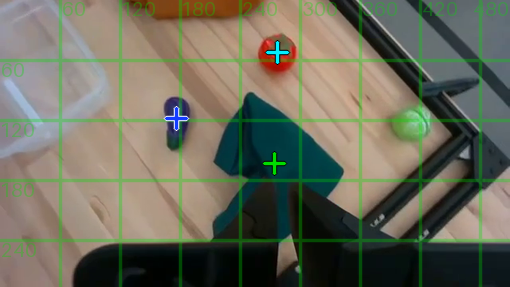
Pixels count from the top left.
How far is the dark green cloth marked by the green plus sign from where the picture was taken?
Roughly 12.6 in.
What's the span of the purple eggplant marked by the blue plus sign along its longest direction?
Roughly 2.8 in.
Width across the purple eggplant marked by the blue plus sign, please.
Roughly 1.2 in.
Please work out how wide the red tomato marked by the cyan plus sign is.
Roughly 2.1 in.
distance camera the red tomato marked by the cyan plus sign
Roughly 14.1 in.
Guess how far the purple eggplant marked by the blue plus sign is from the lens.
Roughly 13.9 in.
